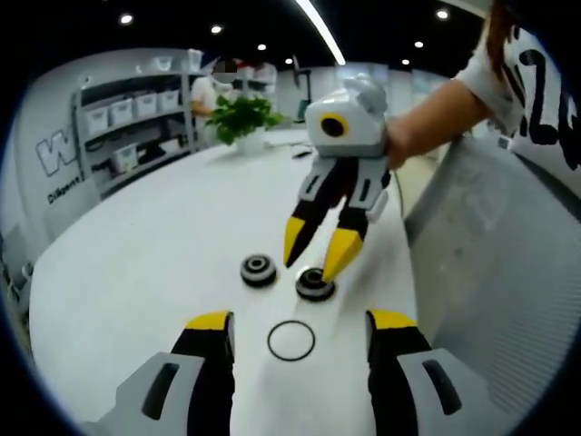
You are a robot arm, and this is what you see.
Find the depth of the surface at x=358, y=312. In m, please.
around 0.176m

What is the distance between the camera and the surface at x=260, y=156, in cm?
around 80.3cm

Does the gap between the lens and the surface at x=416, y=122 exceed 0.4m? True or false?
false

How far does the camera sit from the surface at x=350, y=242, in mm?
around 154mm

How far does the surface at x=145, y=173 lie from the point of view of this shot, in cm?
around 186.5cm

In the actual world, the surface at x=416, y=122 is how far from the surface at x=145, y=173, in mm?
around 2730mm

